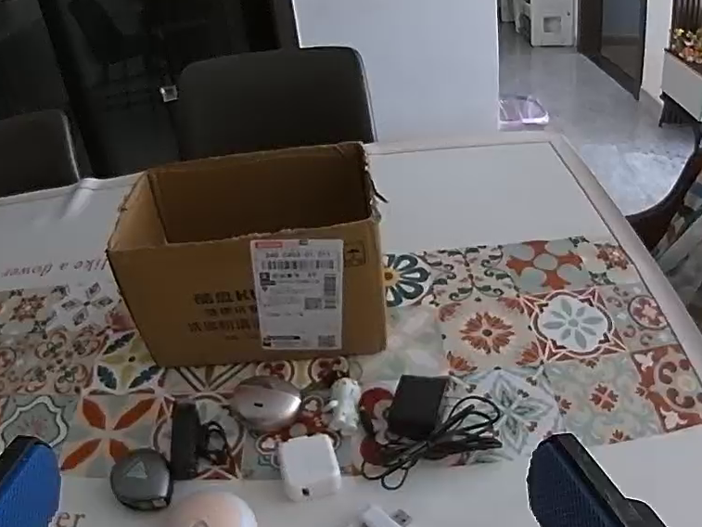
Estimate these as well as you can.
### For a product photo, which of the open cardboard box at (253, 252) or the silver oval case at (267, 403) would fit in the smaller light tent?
the silver oval case

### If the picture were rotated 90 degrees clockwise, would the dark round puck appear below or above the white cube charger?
above

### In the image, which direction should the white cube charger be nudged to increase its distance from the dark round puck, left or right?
right

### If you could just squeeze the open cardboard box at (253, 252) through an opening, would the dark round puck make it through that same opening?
yes

